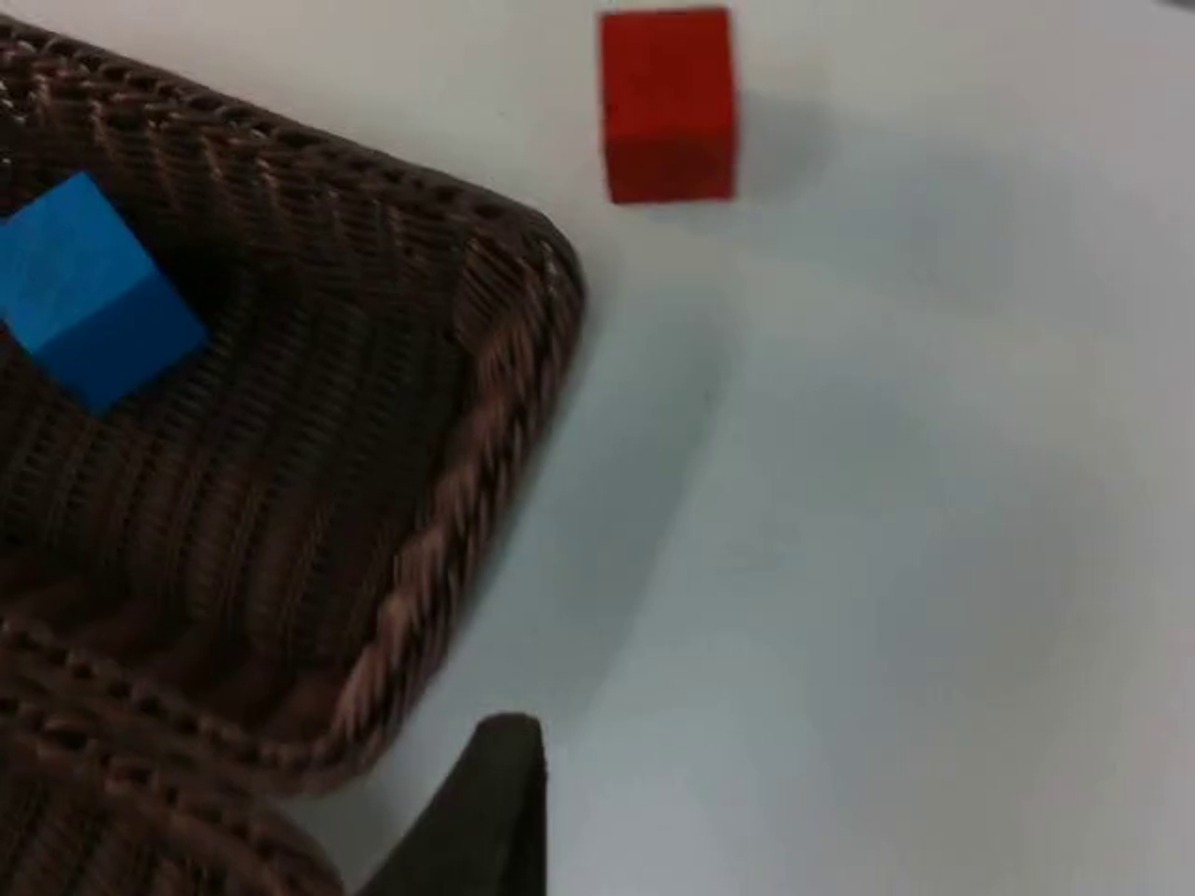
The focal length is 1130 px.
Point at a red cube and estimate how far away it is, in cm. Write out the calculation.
Pixel: (669, 105)
Edges: (601, 107), (735, 102)
Size in pixels = √((735 - 601)² + (107 - 102)²) = 134 px
True size ≈ 4.7 cm
Distance from the camera = focal length · true size / size in pixels = 1130 · 4.7 / 134 = 39.6 cm
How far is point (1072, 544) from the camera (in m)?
0.396
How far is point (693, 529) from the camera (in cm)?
40.6
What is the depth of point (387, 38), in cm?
47.1
